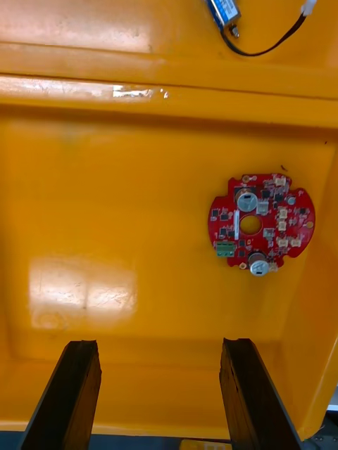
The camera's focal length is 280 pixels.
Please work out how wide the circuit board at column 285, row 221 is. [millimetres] 85 mm
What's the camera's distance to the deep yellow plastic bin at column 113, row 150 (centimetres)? 23.0 cm
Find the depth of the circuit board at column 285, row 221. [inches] 9.4 in
